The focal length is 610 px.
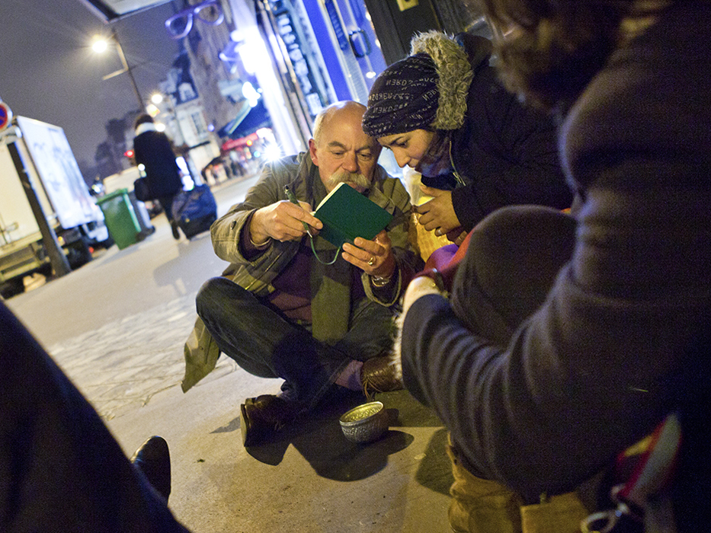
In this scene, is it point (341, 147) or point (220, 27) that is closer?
point (341, 147)

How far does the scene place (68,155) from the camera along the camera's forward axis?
1547 cm

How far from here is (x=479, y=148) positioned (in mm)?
2436

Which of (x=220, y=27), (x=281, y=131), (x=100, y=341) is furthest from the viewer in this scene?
(x=220, y=27)

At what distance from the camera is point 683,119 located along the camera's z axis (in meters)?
0.67

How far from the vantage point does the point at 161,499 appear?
1065 millimetres

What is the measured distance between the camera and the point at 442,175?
106 inches

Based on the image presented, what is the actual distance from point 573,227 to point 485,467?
0.41m

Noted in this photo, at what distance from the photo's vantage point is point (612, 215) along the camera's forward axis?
0.71m

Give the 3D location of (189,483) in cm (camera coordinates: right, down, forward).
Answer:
(-67, 87, 239)

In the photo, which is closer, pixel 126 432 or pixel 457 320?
pixel 457 320

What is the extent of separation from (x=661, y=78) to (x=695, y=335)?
29 cm

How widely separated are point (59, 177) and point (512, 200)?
13.9m

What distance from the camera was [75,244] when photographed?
13358 millimetres

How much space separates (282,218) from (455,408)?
163 cm

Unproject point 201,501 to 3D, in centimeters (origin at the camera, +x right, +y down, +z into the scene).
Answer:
(-57, 87, 222)

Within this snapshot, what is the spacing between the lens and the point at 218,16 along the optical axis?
10.2m

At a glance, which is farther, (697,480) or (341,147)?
(341,147)

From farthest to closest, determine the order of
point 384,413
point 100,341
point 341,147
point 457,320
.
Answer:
point 100,341 → point 341,147 → point 384,413 → point 457,320

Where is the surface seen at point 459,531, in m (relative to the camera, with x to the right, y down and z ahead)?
(0.28, 0.71, 1.65)

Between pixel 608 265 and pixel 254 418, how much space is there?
2.00 metres

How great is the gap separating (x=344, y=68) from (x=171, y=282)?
122 inches

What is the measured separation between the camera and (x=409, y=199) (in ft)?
9.20
